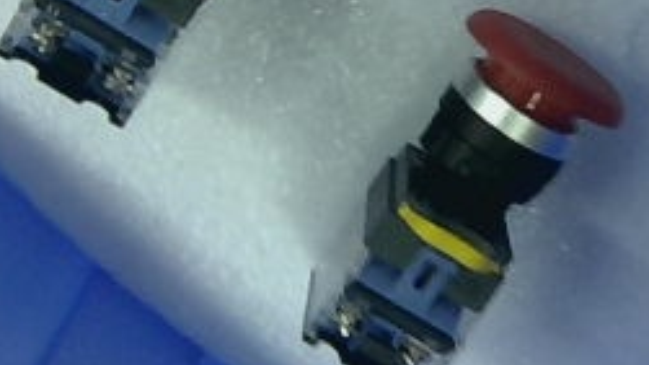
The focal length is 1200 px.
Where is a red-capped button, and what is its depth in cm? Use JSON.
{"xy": [531, 68], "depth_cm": 24.7}
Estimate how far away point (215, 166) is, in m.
0.277
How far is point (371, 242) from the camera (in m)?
0.248
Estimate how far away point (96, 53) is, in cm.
23.9
